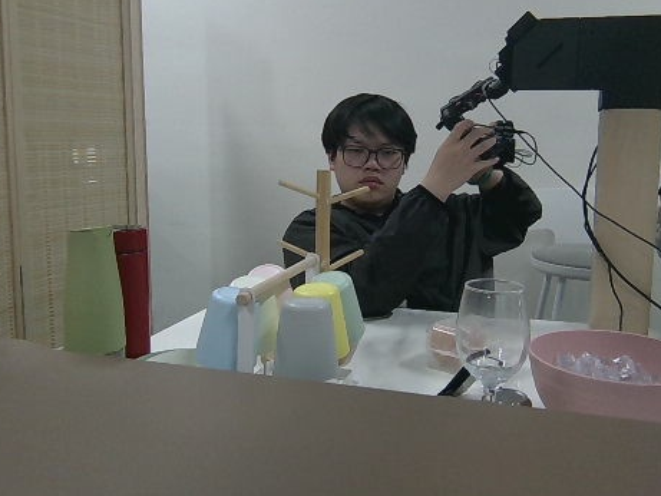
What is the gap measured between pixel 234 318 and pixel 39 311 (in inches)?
42.43

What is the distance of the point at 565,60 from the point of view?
1104mm

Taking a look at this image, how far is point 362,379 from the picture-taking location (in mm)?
973

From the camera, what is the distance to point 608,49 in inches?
42.46

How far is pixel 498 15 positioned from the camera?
92.34 inches

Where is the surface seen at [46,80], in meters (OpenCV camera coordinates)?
(-0.689, -0.406, 1.624)

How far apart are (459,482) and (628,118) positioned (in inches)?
32.51

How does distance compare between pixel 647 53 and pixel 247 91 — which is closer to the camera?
pixel 647 53

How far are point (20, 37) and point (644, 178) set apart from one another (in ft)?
4.47

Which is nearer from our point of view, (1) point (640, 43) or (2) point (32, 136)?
(1) point (640, 43)

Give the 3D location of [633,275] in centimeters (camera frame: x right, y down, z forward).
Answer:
(50.9, 4.7, 111.2)

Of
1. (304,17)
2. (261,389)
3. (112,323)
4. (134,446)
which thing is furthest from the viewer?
(304,17)

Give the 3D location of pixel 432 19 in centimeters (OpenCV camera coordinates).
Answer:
(37.2, -83.7, 240.6)

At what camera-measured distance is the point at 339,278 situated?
0.87 meters

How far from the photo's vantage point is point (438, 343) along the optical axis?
1.01 meters

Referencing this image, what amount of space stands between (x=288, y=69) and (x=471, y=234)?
4.485 ft

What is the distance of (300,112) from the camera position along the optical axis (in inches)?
102.14

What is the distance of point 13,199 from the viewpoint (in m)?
1.55

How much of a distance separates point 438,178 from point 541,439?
724 mm

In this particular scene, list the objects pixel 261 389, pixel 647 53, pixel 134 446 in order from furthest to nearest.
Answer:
pixel 647 53 > pixel 261 389 > pixel 134 446

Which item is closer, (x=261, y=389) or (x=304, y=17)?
(x=261, y=389)

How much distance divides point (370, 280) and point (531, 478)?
0.75 m

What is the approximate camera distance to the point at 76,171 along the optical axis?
1754mm
